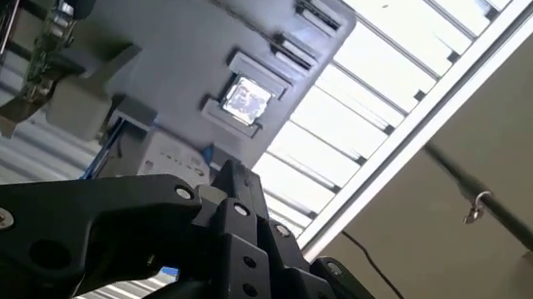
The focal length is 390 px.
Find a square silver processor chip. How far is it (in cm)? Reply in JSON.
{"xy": [246, 101], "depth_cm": 33.8}
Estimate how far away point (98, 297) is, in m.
0.489
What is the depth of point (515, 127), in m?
1.178
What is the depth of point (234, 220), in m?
0.110
